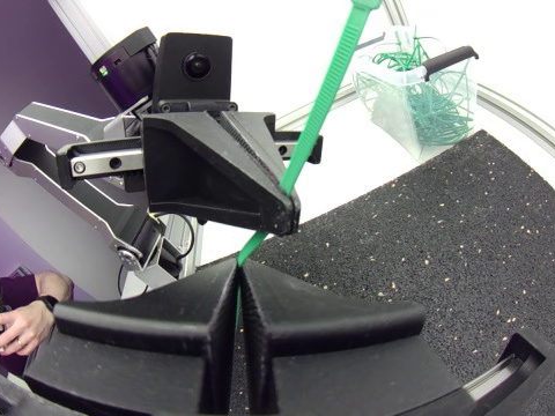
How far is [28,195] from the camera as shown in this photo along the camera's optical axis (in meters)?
0.922

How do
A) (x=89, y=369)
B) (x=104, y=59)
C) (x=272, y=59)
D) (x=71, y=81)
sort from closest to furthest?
1. (x=89, y=369)
2. (x=104, y=59)
3. (x=272, y=59)
4. (x=71, y=81)

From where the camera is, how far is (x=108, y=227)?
0.313 metres

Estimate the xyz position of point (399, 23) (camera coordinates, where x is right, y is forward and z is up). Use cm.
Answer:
(35.4, 53.0, 48.7)

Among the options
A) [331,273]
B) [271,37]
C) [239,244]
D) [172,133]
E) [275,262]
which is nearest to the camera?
[172,133]

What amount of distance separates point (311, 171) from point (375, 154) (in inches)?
5.21

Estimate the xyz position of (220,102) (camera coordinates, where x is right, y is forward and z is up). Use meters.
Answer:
(-0.034, 0.149, 0.065)

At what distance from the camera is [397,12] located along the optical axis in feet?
1.658

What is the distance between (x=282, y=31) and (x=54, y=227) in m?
1.435

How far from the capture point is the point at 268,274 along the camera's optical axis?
8.3cm

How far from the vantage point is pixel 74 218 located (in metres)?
1.215

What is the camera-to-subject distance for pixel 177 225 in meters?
0.526

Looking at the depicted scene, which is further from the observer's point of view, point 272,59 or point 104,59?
point 272,59

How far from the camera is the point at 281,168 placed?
8.8 centimetres

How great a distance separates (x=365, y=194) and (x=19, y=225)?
1.458 m

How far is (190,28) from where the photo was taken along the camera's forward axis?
0.510 m

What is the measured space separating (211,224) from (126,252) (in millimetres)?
225

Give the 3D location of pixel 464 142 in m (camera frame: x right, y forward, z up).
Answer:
(0.330, 0.364, 0.106)

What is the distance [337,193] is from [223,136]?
37.1 cm

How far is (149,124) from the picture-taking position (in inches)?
4.02

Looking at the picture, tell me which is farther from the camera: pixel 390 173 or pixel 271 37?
pixel 271 37

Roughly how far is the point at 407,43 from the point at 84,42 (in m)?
0.753

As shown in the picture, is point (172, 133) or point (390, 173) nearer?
point (172, 133)
